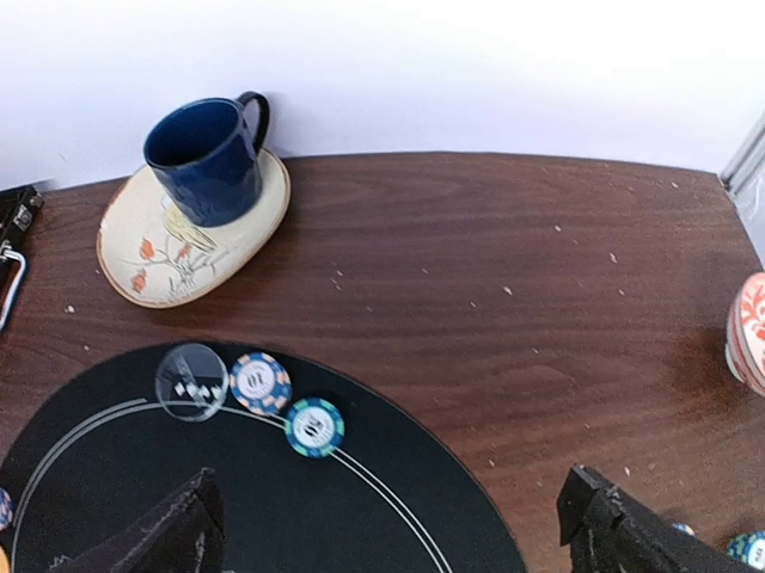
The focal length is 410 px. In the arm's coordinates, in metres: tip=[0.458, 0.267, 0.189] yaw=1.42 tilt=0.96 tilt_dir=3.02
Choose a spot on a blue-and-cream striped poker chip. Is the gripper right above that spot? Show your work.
Blue-and-cream striped poker chip: at (258, 381)
Going straight down, the gripper lands at: (405, 503)
Error right in the image ≈ -0.100 m
Error up in the image ≈ 0.081 m
Image right, in the arm's axes = (cos(yaw), sin(yaw)) = (cos(1.42), sin(1.42)) = (0.150, 0.989)
Image up, in the arm's axes = (-sin(yaw), cos(yaw)) = (-0.989, 0.150)
Move = error right · image right + error up · image up = -0.100 · (0.150, 0.989) + 0.081 · (-0.989, 0.150) = (-0.095, -0.087) m
Target = tip + move = (0.458, 0.267) + (-0.095, -0.087) = (0.363, 0.180) m
Distance to move = √((-0.095)² + (-0.087)²) = 0.129 m
Lined up (within 0.02 m)? 0.129 ≥ 0.02, so no
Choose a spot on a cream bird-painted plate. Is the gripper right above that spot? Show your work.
Cream bird-painted plate: at (163, 262)
Going straight down, the gripper lands at: (405, 503)
Error right in the image ≈ -0.213 m
Error up in the image ≈ 0.187 m
Image right, in the arm's axes = (cos(yaw), sin(yaw)) = (cos(1.42), sin(1.42)) = (0.150, 0.989)
Image up, in the arm's axes = (-sin(yaw), cos(yaw)) = (-0.989, 0.150)
Move = error right · image right + error up · image up = -0.213 · (0.150, 0.989) + 0.187 · (-0.989, 0.150) = (-0.217, -0.183) m
Target = tip + move = (0.458, 0.267) + (-0.217, -0.183) = (0.241, 0.084) m
Distance to move = √((-0.217)² + (-0.183)²) = 0.284 m
Lined up (within 0.02 m)? 0.284 ≥ 0.02, so no
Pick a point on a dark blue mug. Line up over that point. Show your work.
Dark blue mug: at (213, 158)
Going straight down, the gripper lands at: (405, 503)
Error right in the image ≈ -0.134 m
Error up in the image ≈ 0.220 m
Image right, in the arm's axes = (cos(yaw), sin(yaw)) = (cos(1.42), sin(1.42)) = (0.150, 0.989)
Image up, in the arm's axes = (-sin(yaw), cos(yaw)) = (-0.989, 0.150)
Move = error right · image right + error up · image up = -0.134 · (0.150, 0.989) + 0.220 · (-0.989, 0.150) = (-0.238, -0.100) m
Target = tip + move = (0.458, 0.267) + (-0.238, -0.100) = (0.220, 0.167) m
Distance to move = √((-0.238)² + (-0.100)²) = 0.258 m
Lined up to begin with (within 0.02 m)? 0.258 ≥ 0.02, so no
